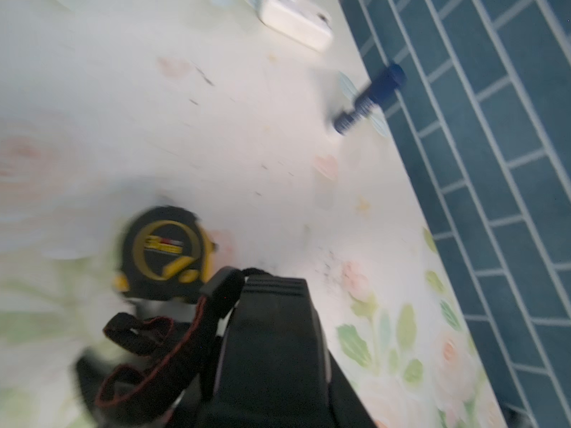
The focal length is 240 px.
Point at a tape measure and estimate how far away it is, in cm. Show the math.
Location: (167, 255)
Edges: (121, 247), (208, 260)
Apparent size = sqrt((208 - 121)^2 + (260 - 247)^2) = 88 px
Actual size: about 5.7 cm
Depth = focal length * actual size / apparent size = 240 * 5.7 / 88 = 15.5 cm
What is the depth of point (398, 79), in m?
0.24
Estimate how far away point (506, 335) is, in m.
0.34
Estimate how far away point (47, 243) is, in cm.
16.5
